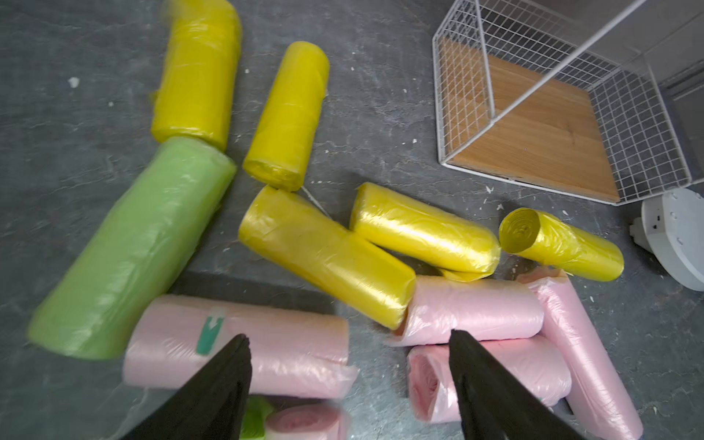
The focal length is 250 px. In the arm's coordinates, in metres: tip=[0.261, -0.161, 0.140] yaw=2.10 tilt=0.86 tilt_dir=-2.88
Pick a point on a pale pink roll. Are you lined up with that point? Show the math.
Pale pink roll: pixel (285, 343)
Going straight down, the gripper lands at: (315, 331)
Error right in the picture ≈ -0.020 m
Error up in the picture ≈ -0.007 m
Picture right, in the arm's axes = (cos(yaw), sin(yaw)) = (cos(2.10), sin(2.10)) = (-0.505, 0.863)
Picture up, in the arm's axes = (-sin(yaw), cos(yaw)) = (-0.863, -0.505)
Move = error right · picture right + error up · picture up = -0.020 · (-0.505, 0.863) + (-0.007) · (-0.863, -0.505) = (0.016, -0.014) m
Target = tip + move = (0.261, -0.161) + (0.016, -0.014) = (0.277, -0.175) m
Distance to move = √(0.016² + (-0.014)²) = 0.021 m
Lined up (within 0.02 m)? 0.021 ≥ 0.02, so no
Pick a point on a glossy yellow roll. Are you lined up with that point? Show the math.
Glossy yellow roll: pixel (327, 255)
Going straight down, the gripper lands at: (315, 331)
Error right in the picture ≈ 0.005 m
Error up in the picture ≈ 0.049 m
Picture right, in the arm's axes = (cos(yaw), sin(yaw)) = (cos(2.10), sin(2.10)) = (-0.505, 0.863)
Picture up, in the arm's axes = (-sin(yaw), cos(yaw)) = (-0.863, -0.505)
Move = error right · picture right + error up · picture up = 0.005 · (-0.505, 0.863) + 0.049 · (-0.863, -0.505) = (-0.045, -0.020) m
Target = tip + move = (0.261, -0.161) + (-0.045, -0.020) = (0.216, -0.181) m
Distance to move = √((-0.045)² + (-0.020)²) = 0.049 m
Lined up (within 0.02 m)? 0.049 ≥ 0.02, so no
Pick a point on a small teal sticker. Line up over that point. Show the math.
Small teal sticker: pixel (211, 329)
Going straight down, the gripper lands at: (315, 331)
Error right in the picture ≈ -0.066 m
Error up in the picture ≈ 0.003 m
Picture right, in the arm's axes = (cos(yaw), sin(yaw)) = (cos(2.10), sin(2.10)) = (-0.505, 0.863)
Picture up, in the arm's axes = (-sin(yaw), cos(yaw)) = (-0.863, -0.505)
Move = error right · picture right + error up · picture up = -0.066 · (-0.505, 0.863) + 0.003 · (-0.863, -0.505) = (0.031, -0.058) m
Target = tip + move = (0.261, -0.161) + (0.031, -0.058) = (0.292, -0.219) m
Distance to move = √(0.031² + (-0.058)²) = 0.066 m
Already lined up (within 0.02 m)? 0.066 ≥ 0.02, so no
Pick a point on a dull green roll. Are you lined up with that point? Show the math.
Dull green roll: pixel (132, 248)
Going straight down, the gripper lands at: (315, 331)
Error right in the picture ≈ -0.119 m
Error up in the picture ≈ 0.049 m
Picture right, in the arm's axes = (cos(yaw), sin(yaw)) = (cos(2.10), sin(2.10)) = (-0.505, 0.863)
Picture up, in the arm's axes = (-sin(yaw), cos(yaw)) = (-0.863, -0.505)
Move = error right · picture right + error up · picture up = -0.119 · (-0.505, 0.863) + 0.049 · (-0.863, -0.505) = (0.018, -0.127) m
Target = tip + move = (0.261, -0.161) + (0.018, -0.127) = (0.279, -0.288) m
Distance to move = √(0.018² + (-0.127)²) = 0.128 m
Lined up (within 0.02 m)? 0.128 ≥ 0.02, so no
